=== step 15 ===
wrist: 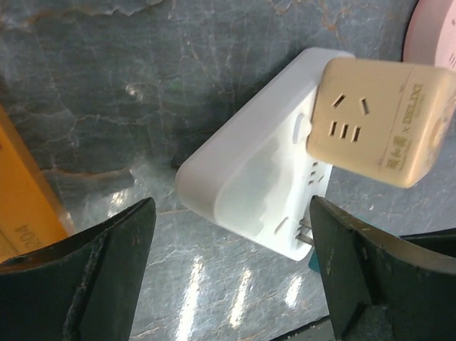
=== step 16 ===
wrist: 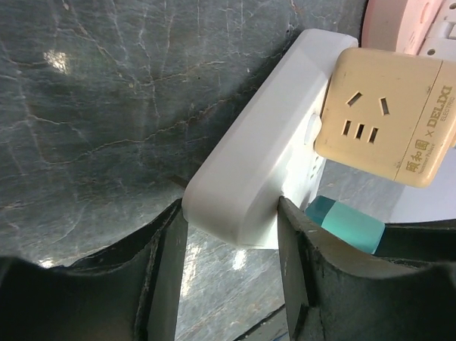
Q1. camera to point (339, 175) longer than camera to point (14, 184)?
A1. Yes.

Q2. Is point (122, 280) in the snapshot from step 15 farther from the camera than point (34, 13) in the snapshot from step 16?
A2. Yes.

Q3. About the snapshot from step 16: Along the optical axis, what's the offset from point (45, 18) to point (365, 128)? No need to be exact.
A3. 5 centimeters.

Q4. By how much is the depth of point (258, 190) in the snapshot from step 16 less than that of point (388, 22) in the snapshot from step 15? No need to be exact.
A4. 11 centimeters.

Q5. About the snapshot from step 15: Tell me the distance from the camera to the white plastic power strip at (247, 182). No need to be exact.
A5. 15 centimeters.

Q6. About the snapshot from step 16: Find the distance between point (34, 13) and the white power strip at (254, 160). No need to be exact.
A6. 9 centimeters.

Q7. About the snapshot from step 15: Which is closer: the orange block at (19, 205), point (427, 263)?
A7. Point (427, 263).

